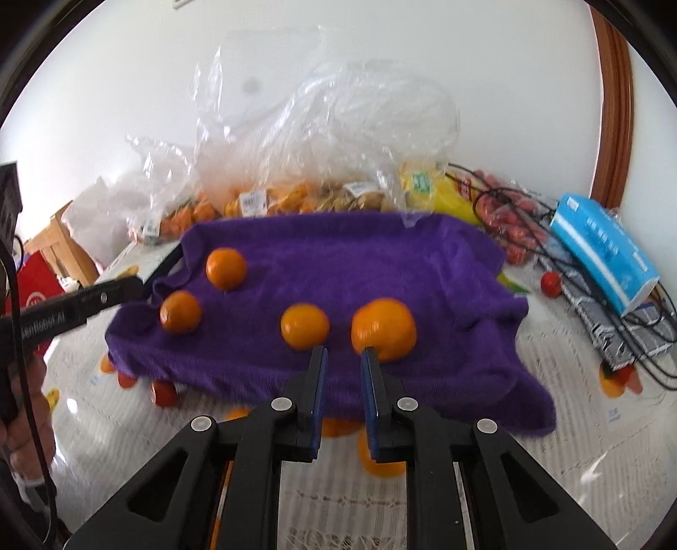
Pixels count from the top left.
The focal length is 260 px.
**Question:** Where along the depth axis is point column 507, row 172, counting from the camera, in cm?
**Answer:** It's roughly 37.6 cm from the lens.

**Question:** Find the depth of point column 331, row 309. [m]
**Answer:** About 0.222 m from the camera.

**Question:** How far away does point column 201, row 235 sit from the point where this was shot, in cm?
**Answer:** 31.0 cm from the camera.

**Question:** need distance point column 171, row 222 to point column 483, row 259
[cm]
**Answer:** Best guess: 44.4 cm.

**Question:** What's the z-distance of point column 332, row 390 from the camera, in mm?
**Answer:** 136 mm, roughly.

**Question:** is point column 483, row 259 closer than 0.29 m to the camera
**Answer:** Yes

